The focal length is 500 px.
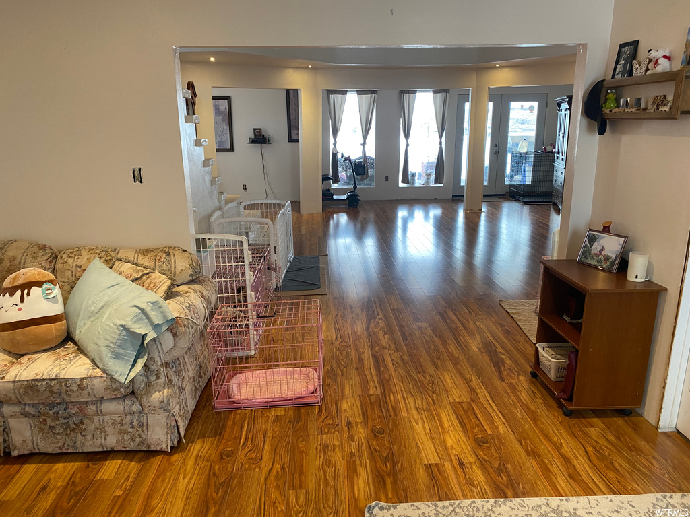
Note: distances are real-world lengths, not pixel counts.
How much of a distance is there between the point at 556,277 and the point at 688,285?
0.72 metres

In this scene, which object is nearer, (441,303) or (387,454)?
(387,454)

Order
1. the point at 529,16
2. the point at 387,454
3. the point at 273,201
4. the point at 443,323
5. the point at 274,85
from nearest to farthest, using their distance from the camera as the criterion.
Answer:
1. the point at 387,454
2. the point at 529,16
3. the point at 443,323
4. the point at 273,201
5. the point at 274,85

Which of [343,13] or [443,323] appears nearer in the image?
[343,13]

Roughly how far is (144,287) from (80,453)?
864 mm

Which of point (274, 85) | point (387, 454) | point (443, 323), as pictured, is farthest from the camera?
point (274, 85)

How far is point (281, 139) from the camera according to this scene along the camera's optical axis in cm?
918

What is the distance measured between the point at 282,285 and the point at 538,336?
252cm

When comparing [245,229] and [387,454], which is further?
[245,229]

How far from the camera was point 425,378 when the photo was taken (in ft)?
10.2

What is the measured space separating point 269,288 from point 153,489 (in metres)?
2.41

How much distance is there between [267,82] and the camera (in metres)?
7.41

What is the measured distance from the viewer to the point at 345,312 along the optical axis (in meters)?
4.17

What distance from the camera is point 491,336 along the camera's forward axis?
3.69 meters

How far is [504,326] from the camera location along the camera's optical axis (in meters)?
3.84

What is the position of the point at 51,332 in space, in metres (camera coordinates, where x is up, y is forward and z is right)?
(-0.36, 2.41, -1.42)

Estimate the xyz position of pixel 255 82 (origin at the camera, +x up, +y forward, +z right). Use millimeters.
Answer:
(2573, 7281, -1313)

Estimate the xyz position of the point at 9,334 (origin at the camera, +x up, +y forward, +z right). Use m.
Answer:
(-0.36, 2.34, -1.58)

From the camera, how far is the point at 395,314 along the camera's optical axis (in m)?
4.12

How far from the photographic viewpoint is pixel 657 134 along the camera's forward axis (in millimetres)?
2490

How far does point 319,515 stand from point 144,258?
1.76 metres

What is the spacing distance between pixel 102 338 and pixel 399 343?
2.01 metres

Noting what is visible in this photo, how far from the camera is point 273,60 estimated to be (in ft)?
22.5
